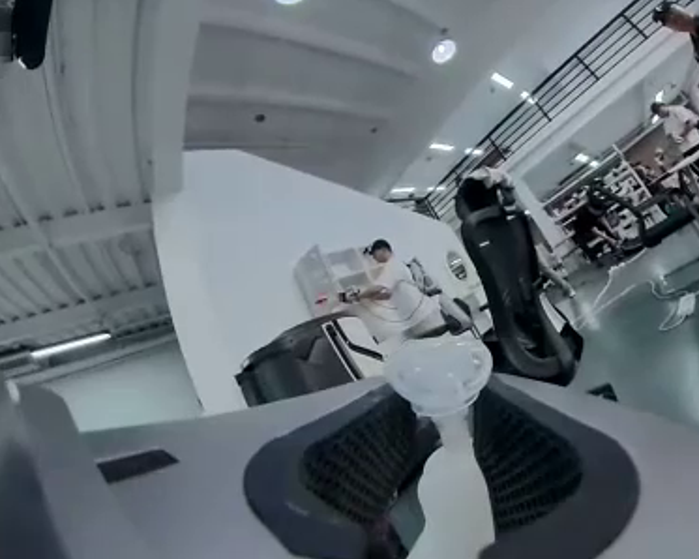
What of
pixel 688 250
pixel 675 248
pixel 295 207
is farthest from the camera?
pixel 295 207

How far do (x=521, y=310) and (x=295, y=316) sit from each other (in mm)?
2258

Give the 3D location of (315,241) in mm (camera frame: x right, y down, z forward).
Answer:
(-412, -453, 3496)

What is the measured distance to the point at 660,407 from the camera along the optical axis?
0.62m

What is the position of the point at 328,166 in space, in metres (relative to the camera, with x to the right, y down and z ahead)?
(-0.666, -3.041, 7.534)

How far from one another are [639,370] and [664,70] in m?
6.00

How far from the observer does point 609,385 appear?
88.7 cm

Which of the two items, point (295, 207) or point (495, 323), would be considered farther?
point (295, 207)

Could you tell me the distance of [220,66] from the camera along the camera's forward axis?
4.24 metres

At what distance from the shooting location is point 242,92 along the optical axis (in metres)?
4.89

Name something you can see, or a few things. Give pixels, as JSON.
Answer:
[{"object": "bottle", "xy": [443, 514]}]

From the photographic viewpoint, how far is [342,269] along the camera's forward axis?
3.35m

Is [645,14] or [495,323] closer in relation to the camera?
[495,323]

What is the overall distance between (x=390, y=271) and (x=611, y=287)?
2.61m

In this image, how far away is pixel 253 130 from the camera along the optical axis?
5.85 meters

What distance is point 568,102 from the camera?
365.1 centimetres

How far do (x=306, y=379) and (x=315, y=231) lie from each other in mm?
2312

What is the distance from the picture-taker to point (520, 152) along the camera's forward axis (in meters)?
4.62
